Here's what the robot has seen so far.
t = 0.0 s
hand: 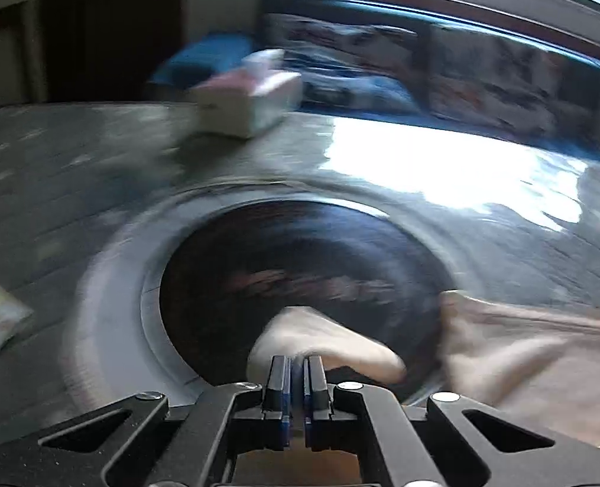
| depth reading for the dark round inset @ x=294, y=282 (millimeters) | 320 |
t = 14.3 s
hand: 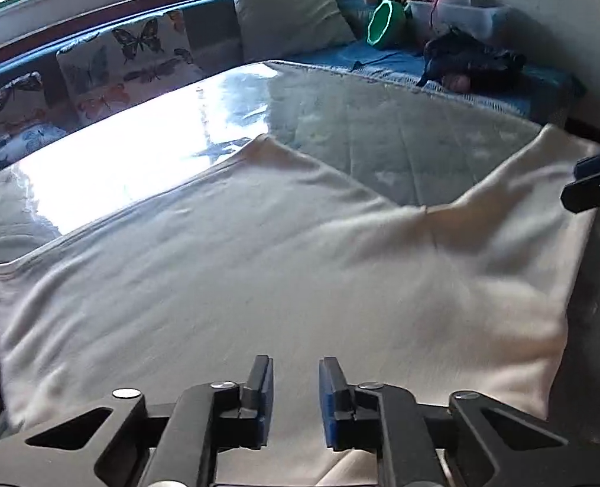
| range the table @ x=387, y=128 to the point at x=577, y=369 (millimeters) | 320 |
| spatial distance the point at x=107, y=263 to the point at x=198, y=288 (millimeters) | 84 |
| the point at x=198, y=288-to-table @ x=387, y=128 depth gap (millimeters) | 179 |
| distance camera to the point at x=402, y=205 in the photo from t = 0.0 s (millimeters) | 417 |
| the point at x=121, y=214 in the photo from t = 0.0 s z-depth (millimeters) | 372 |
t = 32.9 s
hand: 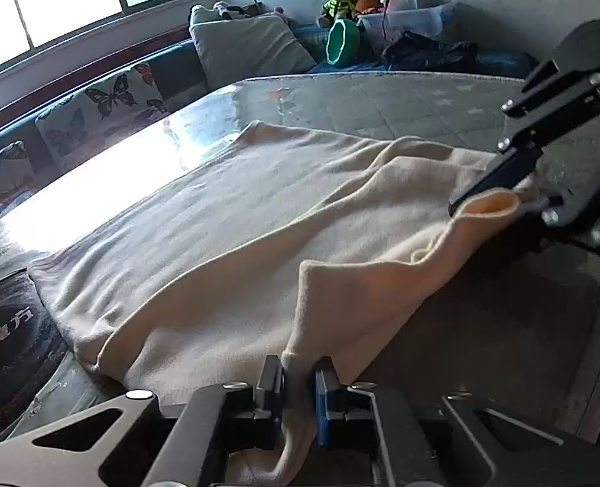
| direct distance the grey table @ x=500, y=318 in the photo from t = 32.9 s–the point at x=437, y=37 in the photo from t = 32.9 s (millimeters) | 1949 |
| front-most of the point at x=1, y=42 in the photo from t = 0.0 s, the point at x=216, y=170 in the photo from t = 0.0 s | point at x=216, y=170 in the photo from t = 0.0 s |
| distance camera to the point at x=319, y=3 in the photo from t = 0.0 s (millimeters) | 1735 |
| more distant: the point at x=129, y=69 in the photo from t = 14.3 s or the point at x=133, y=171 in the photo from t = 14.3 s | point at x=129, y=69 in the photo from t = 14.3 s |
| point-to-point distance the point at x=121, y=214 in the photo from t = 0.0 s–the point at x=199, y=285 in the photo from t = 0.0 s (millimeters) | 122 |
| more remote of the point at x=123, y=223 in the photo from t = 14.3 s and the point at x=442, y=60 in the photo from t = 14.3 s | point at x=442, y=60 in the photo from t = 14.3 s |
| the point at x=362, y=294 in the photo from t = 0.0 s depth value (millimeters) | 316 |
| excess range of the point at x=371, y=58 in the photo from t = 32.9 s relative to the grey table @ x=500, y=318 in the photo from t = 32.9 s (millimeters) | 1881 |
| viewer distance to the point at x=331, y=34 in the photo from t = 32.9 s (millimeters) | 2122 |
